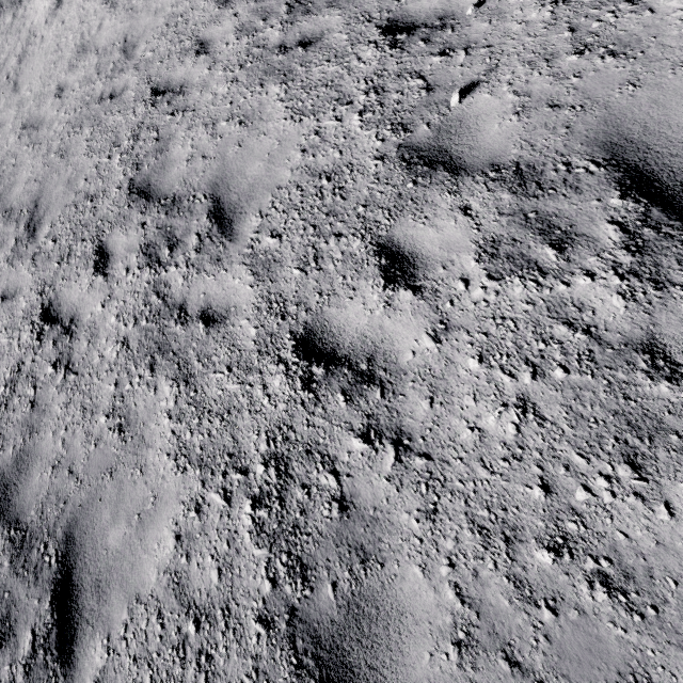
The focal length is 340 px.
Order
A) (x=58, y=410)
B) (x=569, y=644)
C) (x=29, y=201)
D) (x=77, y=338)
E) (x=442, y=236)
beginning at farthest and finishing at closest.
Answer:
1. (x=29, y=201)
2. (x=77, y=338)
3. (x=58, y=410)
4. (x=442, y=236)
5. (x=569, y=644)

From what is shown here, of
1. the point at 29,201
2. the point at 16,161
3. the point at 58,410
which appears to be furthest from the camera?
the point at 16,161

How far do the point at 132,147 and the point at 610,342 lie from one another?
6.76 m

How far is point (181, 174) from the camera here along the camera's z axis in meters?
4.70

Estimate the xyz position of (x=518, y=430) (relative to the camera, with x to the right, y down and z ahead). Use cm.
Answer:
(118, 60, 228)

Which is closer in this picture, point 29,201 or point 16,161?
point 29,201

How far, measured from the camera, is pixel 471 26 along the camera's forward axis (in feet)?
12.2

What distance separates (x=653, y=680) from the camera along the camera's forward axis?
1701 millimetres

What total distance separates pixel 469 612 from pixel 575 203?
296cm

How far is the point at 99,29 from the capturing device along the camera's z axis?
7.67 meters

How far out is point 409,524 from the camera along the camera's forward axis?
91.4 inches

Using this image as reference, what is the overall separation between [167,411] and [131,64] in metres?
7.16

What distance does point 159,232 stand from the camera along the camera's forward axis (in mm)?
4438

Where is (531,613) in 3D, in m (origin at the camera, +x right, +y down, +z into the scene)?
(1.09, 1.55, 1.95)

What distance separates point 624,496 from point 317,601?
2.04 m

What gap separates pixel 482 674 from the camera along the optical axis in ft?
6.29

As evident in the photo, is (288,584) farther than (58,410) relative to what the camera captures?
No

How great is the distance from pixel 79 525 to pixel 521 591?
377cm

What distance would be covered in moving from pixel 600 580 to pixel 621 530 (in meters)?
0.30

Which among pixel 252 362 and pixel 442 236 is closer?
pixel 442 236

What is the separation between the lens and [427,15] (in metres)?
4.04

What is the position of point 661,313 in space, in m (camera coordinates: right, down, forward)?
(2.08, -0.18, 2.22)

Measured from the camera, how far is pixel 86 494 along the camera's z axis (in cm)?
336
